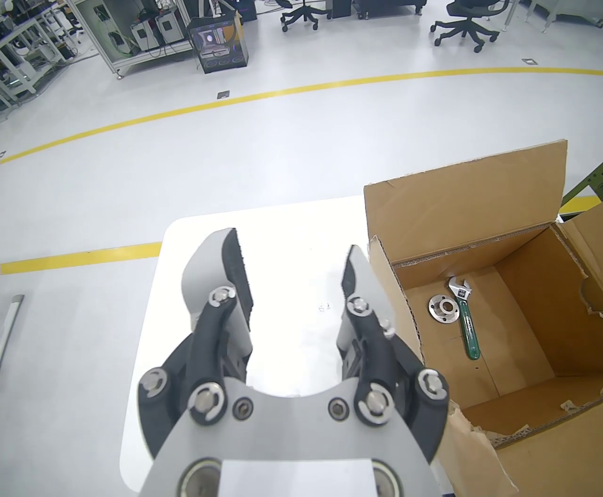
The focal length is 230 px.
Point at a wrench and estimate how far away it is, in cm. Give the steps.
Position in the image: (461, 292)
Endpoints: (458, 284), (478, 358)
Apparent size = √((478 − 458)² + (358 − 284)²) = 77 px
True size ≈ 13.7 cm
Distance from the camera = focal length × true size ÷ apparent size = 230 × 13.7 ÷ 77 = 40.9 cm
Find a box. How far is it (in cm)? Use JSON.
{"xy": [480, 221], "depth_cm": 31.0}
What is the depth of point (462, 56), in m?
2.012
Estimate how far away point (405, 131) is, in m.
1.562
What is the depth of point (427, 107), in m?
1.669
